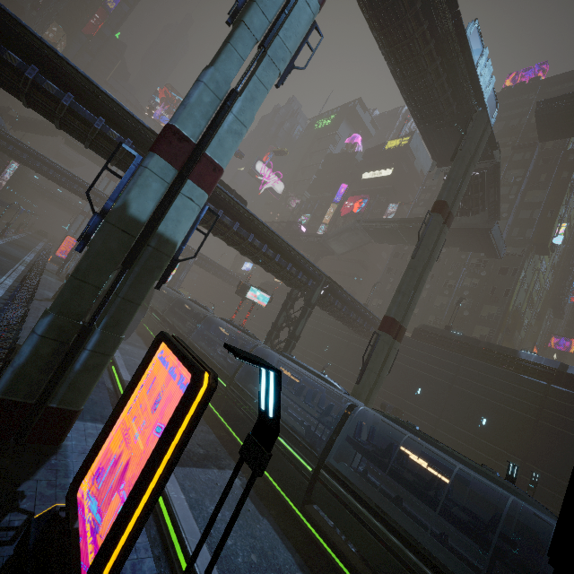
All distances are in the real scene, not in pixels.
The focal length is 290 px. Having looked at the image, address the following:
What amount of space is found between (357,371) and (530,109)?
50.2m

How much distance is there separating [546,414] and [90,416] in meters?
28.8

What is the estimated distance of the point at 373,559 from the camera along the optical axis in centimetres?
963

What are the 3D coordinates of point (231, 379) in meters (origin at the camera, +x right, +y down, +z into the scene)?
(-3.63, 6.10, 18.88)

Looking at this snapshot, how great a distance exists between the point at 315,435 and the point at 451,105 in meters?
26.7

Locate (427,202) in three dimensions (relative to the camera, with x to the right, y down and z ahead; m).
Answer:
(24.10, -14.55, 49.28)

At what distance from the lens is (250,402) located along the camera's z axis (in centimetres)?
1669

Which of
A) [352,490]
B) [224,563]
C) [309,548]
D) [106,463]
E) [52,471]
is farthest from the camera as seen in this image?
[309,548]

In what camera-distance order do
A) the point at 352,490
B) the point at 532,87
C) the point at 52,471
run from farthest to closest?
the point at 532,87 → the point at 352,490 → the point at 52,471

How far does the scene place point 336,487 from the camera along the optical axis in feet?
37.3

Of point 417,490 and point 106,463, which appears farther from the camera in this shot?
point 417,490

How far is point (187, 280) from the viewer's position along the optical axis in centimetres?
7906

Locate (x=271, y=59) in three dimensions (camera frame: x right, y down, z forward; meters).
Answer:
(-0.58, -8.36, 10.55)

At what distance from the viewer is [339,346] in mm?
36062

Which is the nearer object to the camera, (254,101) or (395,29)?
(254,101)

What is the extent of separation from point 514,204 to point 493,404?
1184 inches

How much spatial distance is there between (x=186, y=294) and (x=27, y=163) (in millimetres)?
43281

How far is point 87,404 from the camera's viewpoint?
11.6 m

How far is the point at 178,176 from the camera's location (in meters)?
9.21

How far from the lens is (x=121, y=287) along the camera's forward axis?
29.6ft

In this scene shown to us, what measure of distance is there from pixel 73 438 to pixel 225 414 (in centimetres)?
959

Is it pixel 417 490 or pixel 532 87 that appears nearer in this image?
pixel 417 490

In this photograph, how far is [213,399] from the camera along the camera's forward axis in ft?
63.3
